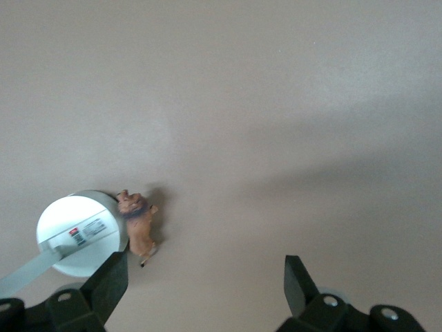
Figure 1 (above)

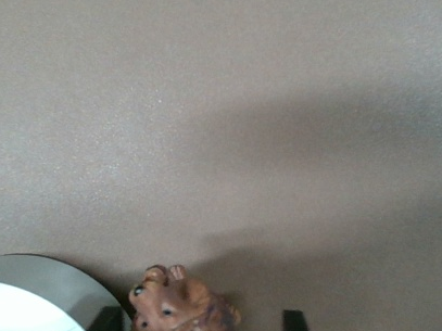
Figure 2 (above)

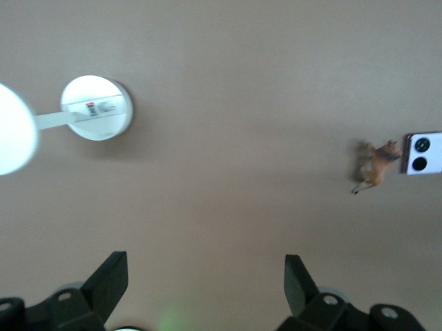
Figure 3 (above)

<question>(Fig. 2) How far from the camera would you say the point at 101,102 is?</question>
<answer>7.5 inches.</answer>
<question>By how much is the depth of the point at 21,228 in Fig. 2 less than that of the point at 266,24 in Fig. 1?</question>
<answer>6.4 inches.</answer>
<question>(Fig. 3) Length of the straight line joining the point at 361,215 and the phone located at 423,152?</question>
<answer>7.0 inches.</answer>
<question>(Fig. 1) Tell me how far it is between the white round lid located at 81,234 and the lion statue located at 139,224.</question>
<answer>4.1 inches.</answer>
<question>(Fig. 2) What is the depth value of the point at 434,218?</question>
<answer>7.3 inches.</answer>
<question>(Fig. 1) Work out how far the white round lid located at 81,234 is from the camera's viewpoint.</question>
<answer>14.9 inches.</answer>
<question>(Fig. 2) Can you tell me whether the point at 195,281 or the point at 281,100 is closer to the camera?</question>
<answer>The point at 195,281.</answer>
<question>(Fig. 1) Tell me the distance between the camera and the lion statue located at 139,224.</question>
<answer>13.5 inches.</answer>
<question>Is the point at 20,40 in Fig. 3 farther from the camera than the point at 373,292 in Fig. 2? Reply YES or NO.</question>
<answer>YES.</answer>
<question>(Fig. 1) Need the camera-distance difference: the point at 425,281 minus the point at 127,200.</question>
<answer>2.8 inches.</answer>
